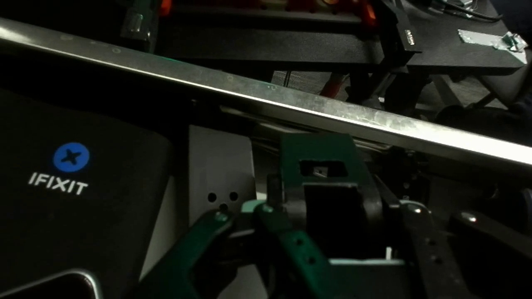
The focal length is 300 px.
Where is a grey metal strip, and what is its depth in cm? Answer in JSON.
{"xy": [255, 96], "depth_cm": 21.3}
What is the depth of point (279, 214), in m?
0.122
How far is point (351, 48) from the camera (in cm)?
31.8
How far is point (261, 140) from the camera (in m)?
0.258
